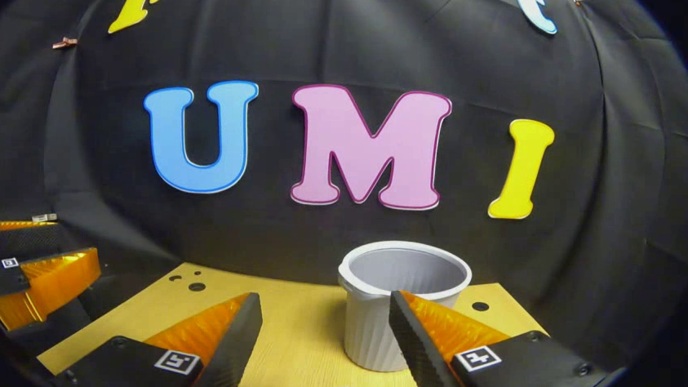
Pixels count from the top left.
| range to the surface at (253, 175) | 47.7cm. |
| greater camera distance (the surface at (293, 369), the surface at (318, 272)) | The surface at (318, 272). |
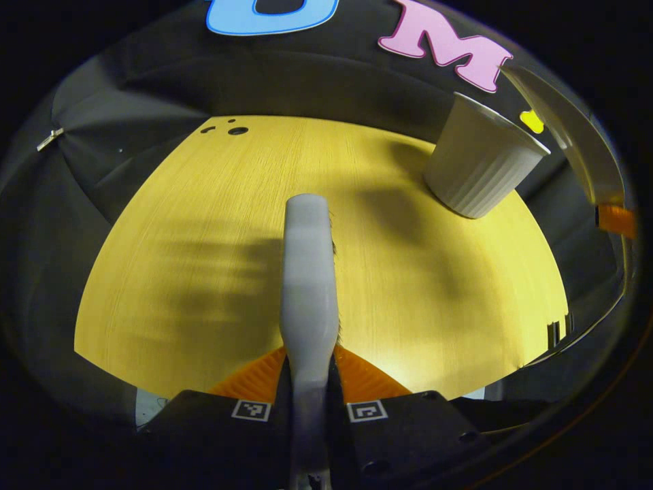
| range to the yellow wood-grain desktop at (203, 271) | 25.1cm. |
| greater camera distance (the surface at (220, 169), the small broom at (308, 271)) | The surface at (220, 169). |
